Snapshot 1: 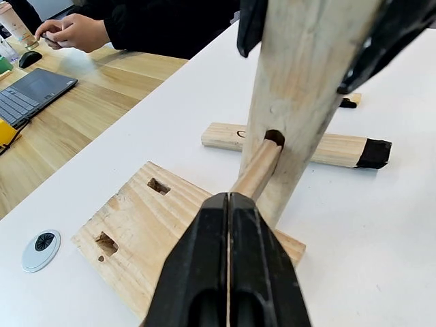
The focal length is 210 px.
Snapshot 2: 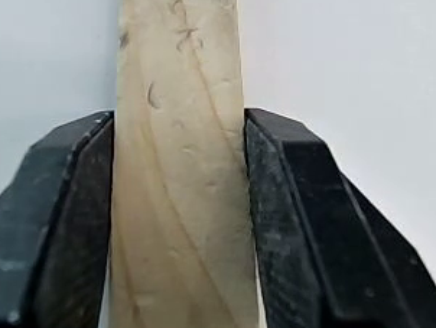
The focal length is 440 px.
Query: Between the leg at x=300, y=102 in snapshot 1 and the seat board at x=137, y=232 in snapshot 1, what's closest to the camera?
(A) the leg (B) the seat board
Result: (A)
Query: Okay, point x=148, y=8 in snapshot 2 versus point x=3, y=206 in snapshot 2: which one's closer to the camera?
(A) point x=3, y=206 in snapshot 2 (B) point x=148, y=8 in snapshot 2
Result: (A)
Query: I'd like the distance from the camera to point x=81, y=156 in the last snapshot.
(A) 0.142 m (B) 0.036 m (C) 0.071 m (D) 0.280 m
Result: (C)
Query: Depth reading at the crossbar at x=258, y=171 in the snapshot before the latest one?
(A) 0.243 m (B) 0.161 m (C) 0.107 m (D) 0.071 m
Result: (C)
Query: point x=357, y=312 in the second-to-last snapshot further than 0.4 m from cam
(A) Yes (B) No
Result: (B)
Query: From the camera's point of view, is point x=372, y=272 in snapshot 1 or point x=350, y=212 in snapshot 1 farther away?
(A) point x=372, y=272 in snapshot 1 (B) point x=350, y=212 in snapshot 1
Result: (B)
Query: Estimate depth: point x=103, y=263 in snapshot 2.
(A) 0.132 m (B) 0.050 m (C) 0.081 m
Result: (C)
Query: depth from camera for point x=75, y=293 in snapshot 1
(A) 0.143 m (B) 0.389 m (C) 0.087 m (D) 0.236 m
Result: (D)
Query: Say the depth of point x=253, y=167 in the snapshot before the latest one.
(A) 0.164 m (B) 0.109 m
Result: (B)
